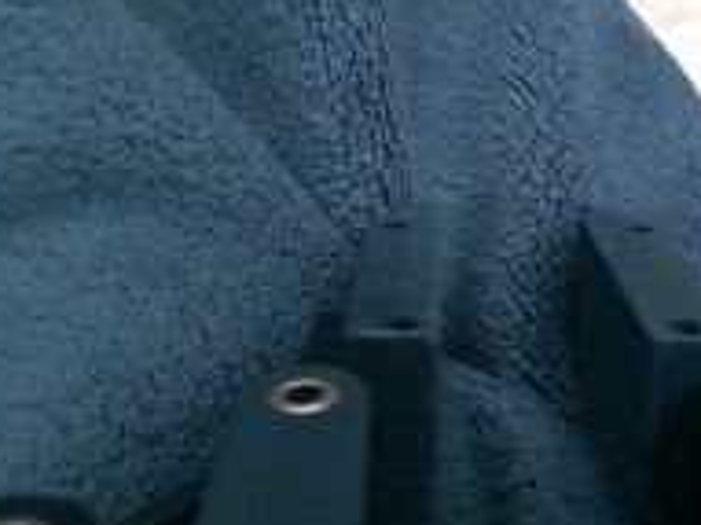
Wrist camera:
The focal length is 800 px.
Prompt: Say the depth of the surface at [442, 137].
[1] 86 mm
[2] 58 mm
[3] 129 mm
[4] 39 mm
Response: 3

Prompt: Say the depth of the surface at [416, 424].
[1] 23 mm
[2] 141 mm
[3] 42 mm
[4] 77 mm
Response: 4

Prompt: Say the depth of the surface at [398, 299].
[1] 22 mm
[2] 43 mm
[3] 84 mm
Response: 3

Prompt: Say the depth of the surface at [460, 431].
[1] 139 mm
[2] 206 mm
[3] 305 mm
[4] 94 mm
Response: 4

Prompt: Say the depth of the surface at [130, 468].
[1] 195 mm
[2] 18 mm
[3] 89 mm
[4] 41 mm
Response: 3

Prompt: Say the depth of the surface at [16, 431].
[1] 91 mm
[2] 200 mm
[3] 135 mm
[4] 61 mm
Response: 1

